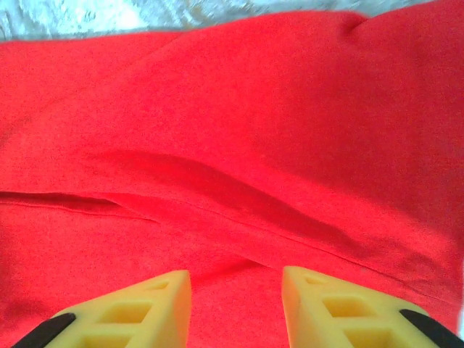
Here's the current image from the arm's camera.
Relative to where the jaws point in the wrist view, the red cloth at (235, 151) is 22 mm up.
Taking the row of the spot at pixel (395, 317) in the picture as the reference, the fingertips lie above it.
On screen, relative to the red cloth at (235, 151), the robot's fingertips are lower.
